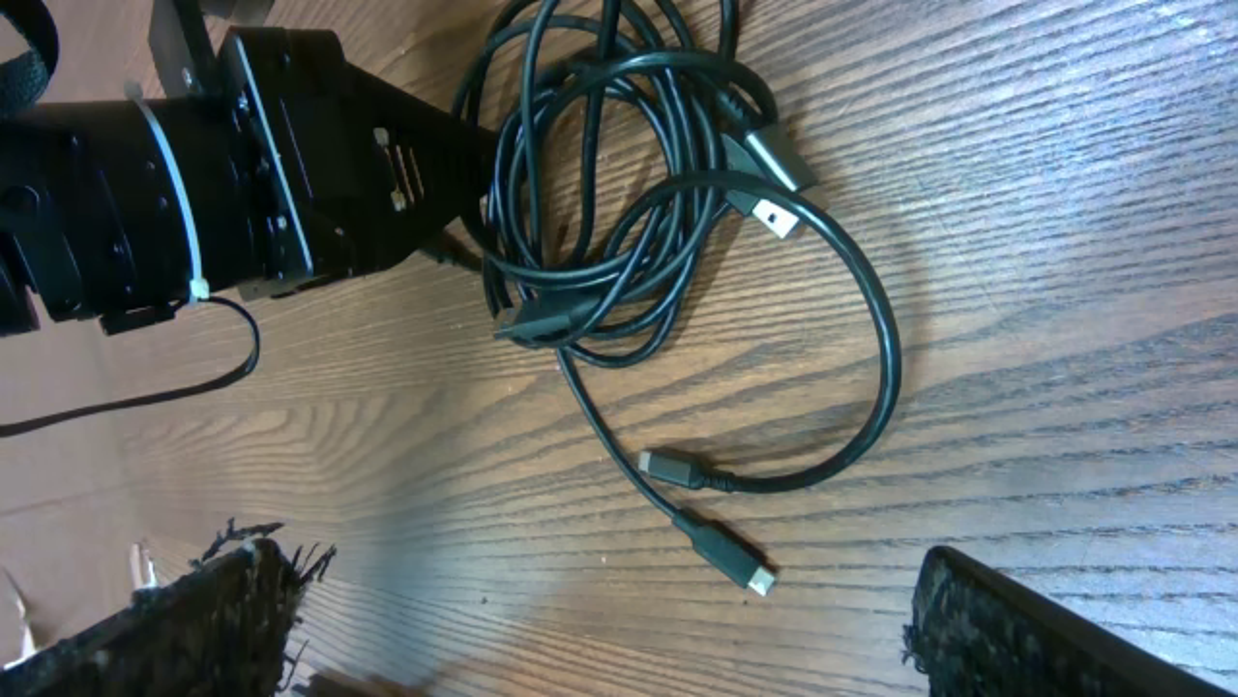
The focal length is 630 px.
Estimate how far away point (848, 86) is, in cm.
17.4
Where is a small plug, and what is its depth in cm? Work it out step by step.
Location: (724, 550)
Edge pixels: (678, 513), (770, 586)
Span in pixels = sqrt((770 - 678)^2 + (586 - 513)^2) = 117 px
Physical span ≈ 4.0 cm
Distance = focal length * physical span / span in pixels = 630 * 4.0 / 117 = 21.5 cm
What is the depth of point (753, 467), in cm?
21.3
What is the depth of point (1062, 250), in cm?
15.0
